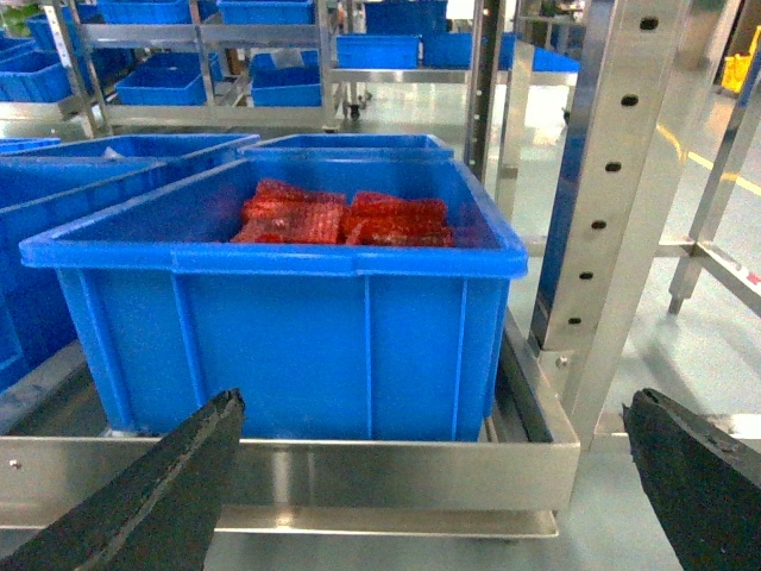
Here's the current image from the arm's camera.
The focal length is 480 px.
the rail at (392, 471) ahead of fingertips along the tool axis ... 17 cm
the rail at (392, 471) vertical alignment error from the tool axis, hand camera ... down: 23 cm
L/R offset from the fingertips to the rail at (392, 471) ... left: 1 cm
